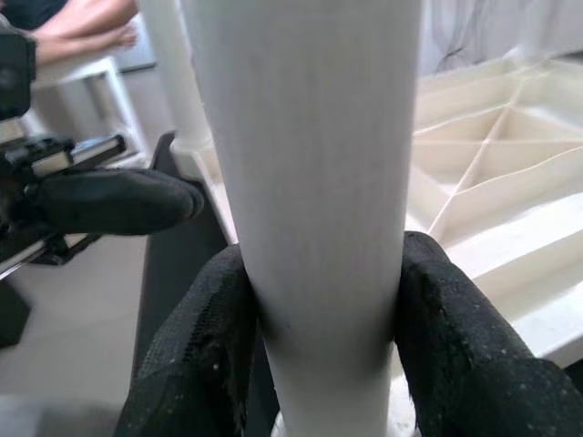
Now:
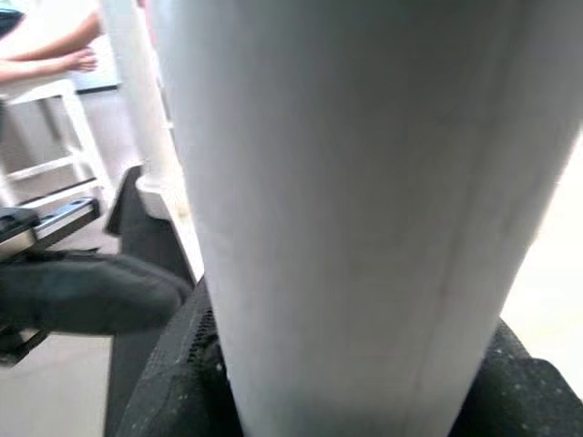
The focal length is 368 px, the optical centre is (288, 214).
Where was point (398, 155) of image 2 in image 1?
out of view
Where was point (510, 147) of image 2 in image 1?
out of view
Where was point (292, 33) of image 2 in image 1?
out of view
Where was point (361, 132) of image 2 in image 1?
out of view
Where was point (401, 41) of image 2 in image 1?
out of view
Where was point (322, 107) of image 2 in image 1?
out of view
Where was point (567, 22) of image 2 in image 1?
out of view
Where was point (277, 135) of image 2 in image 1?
out of view
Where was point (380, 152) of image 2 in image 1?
out of view
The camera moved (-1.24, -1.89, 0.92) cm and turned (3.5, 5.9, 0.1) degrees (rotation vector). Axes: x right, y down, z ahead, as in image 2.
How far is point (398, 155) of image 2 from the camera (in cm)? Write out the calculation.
Match in image 1: out of view, so can't triangulate
Depth ~ 4.0 cm
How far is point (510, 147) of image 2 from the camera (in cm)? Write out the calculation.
Match in image 1: out of view, so can't triangulate
Depth ~ 4.0 cm
